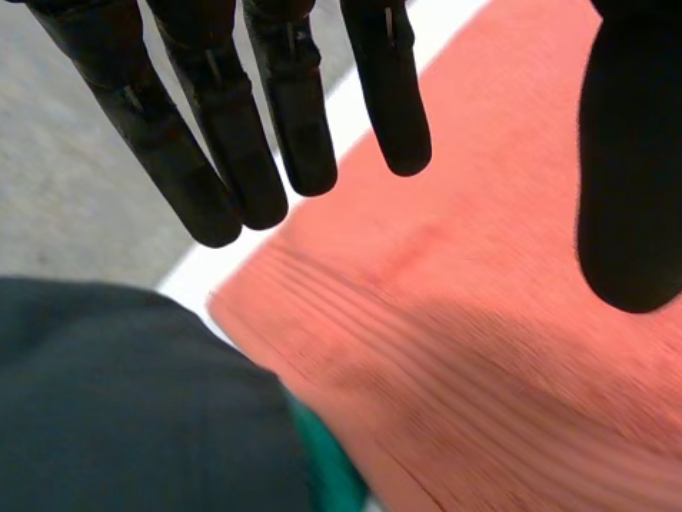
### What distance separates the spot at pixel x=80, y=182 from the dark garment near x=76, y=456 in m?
About 0.450 meters

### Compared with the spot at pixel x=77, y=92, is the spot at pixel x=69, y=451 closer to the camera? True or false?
True

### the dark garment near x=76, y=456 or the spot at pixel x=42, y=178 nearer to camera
The dark garment near x=76, y=456

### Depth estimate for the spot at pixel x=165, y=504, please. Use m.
About 0.159 meters

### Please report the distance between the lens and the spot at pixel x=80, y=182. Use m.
About 0.568 meters

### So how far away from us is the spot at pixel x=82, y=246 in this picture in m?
About 0.577 meters

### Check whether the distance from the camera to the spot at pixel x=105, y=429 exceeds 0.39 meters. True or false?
False

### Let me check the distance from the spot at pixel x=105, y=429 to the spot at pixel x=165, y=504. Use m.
About 0.035 meters

